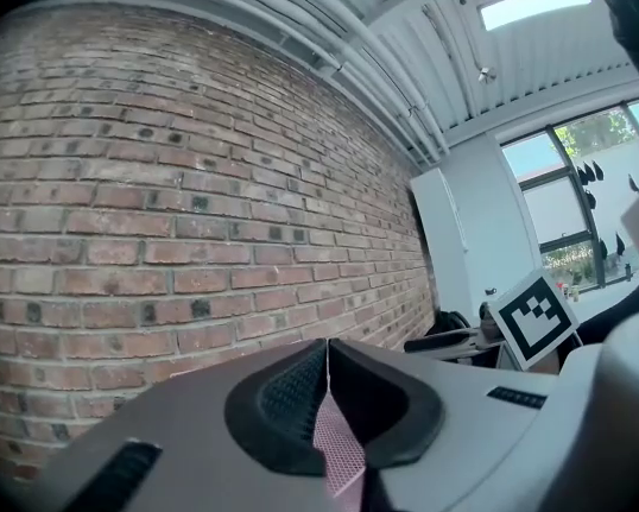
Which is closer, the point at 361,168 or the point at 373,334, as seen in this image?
the point at 373,334

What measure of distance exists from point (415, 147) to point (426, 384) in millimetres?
2359

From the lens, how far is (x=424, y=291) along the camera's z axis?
117.5 cm

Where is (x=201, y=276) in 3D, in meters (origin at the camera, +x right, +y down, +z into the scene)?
(-0.249, 0.043, 0.341)

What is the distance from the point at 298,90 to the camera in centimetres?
72.0

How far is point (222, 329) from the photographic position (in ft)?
1.135

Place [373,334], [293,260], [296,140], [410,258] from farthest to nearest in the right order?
[410,258] > [373,334] > [296,140] > [293,260]

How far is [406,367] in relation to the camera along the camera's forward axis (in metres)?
0.068

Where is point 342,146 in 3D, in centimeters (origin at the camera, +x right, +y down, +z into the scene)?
(11.9, -57.8, 84.9)

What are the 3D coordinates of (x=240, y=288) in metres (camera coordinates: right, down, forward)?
(-0.182, 0.074, 0.394)

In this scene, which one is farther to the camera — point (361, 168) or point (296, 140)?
point (361, 168)

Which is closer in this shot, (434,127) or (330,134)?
(330,134)

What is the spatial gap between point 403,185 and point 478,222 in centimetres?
125.8

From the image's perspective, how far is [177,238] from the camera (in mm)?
322

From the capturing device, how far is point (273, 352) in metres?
0.090

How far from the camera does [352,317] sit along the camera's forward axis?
0.615m

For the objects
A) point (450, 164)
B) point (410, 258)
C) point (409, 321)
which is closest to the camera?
point (409, 321)

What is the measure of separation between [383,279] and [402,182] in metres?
1.026

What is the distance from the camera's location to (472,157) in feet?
5.667

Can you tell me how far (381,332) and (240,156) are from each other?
0.839 meters

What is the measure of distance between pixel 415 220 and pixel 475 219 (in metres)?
1.160

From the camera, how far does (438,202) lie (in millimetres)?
1189

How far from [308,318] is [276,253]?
0.673 ft
